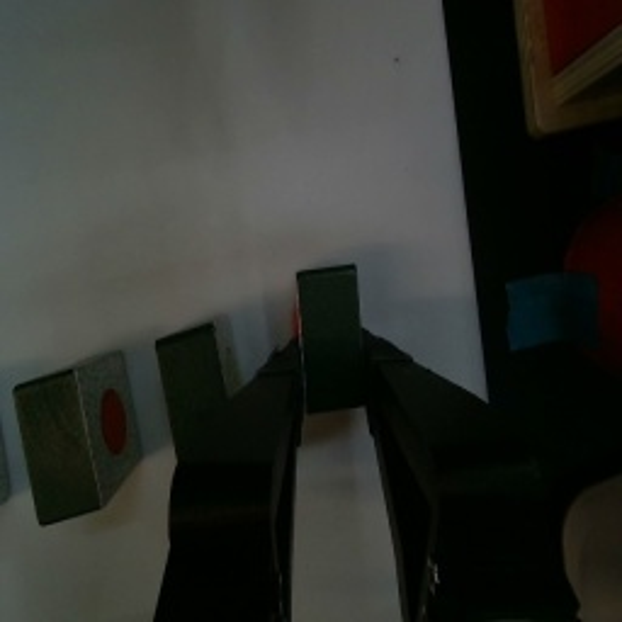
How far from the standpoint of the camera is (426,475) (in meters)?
0.08

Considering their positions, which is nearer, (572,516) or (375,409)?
(375,409)

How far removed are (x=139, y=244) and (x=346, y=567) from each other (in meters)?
0.14

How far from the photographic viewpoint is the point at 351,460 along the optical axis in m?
0.17

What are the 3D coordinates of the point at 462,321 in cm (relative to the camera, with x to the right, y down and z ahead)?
(6.6, 0.3, 16.7)

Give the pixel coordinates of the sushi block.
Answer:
(329, 304)

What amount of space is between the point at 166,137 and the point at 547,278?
0.17 m

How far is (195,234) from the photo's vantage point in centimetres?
15.8

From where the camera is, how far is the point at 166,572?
0.224 feet

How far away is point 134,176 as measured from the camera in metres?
0.16

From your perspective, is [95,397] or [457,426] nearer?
[457,426]

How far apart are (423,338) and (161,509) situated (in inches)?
4.94

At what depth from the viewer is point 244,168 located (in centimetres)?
15.8

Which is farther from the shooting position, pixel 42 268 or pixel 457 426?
pixel 42 268

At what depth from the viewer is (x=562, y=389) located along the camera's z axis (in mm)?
172

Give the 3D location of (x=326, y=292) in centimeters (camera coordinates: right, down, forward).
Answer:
(0.4, -0.5, 12.2)

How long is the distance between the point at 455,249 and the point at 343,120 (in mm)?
64

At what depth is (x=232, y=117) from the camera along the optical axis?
0.515ft
